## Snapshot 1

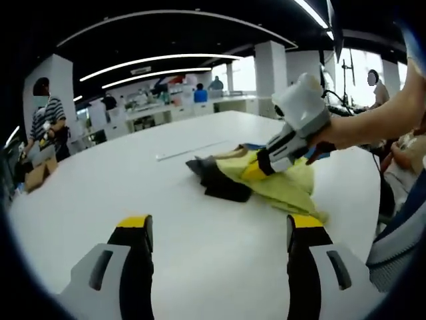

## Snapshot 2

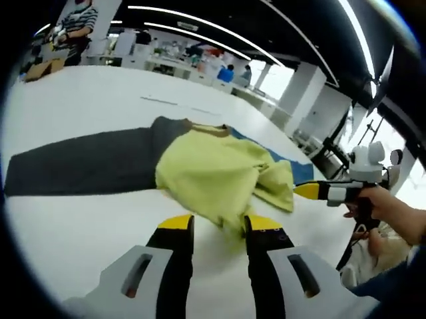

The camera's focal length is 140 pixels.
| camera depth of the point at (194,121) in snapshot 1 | 967 millimeters |
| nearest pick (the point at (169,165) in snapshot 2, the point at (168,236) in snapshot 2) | the point at (168,236) in snapshot 2 |
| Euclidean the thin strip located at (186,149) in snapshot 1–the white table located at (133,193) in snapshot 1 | 265 millimeters |
